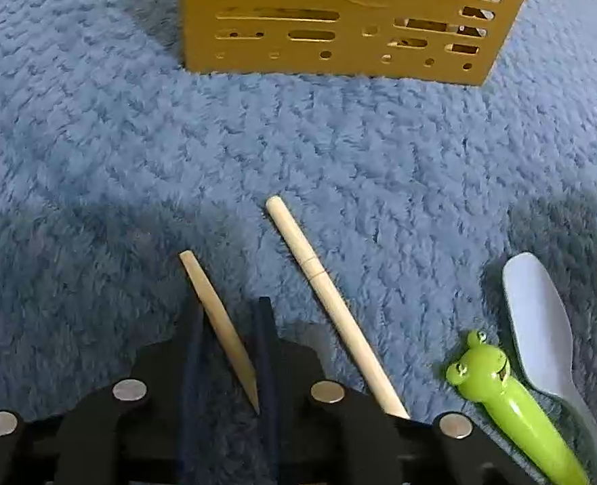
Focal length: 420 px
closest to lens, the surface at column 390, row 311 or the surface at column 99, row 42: The surface at column 390, row 311.
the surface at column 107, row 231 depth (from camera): 13.1 cm.
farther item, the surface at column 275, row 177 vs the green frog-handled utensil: The surface at column 275, row 177.
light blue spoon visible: Yes.
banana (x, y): Not visible.
